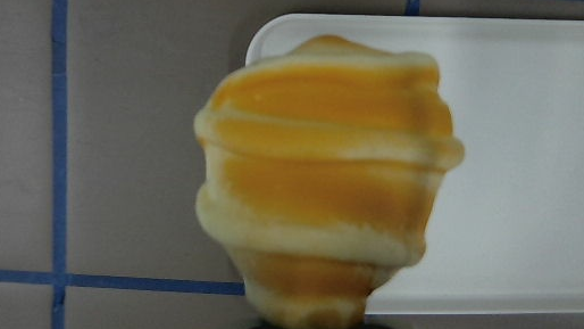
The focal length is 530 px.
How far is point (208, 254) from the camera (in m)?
0.39
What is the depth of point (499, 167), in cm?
38.5
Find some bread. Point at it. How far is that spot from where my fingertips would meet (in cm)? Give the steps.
Where the fingertips would meet: pixel (305, 295), depth ~ 16.0 cm
Bread: pixel (326, 139), depth ~ 11.3 cm
Forward = object depth - fingertip depth = 11.3 - 16.0 = -4.7 cm
Right of the fingertips ~ 0.1 cm
Down from the fingertips ~ -5.0 cm
Total distance = sqrt(forward**2 + right**2 + down**2) = sqrt((-4.7)**2 + 0.1**2 + (-5.0)**2) = 6.9 cm
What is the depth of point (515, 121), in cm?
37.9
